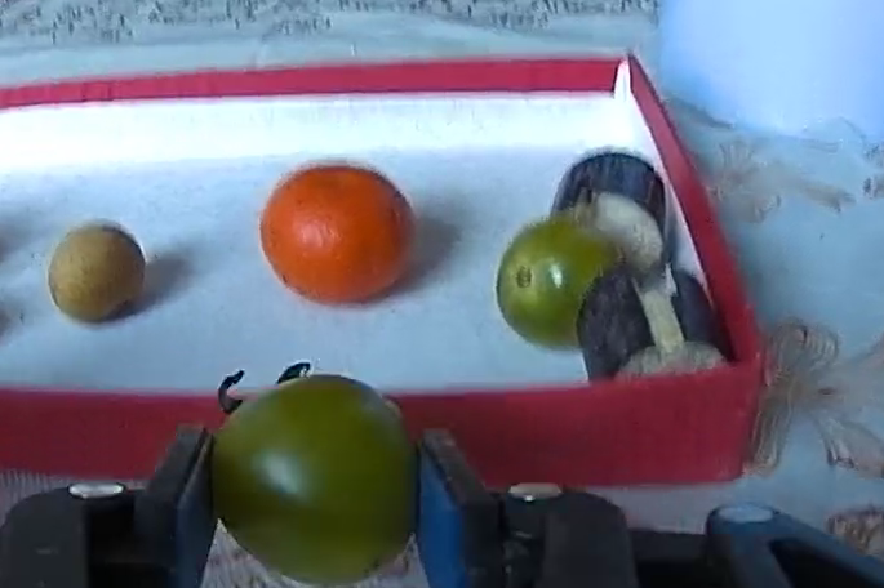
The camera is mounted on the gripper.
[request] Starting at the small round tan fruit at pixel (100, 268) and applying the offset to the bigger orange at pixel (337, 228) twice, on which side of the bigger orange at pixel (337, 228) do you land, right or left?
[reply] right
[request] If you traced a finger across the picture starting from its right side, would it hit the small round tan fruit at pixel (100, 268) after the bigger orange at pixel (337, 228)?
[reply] yes
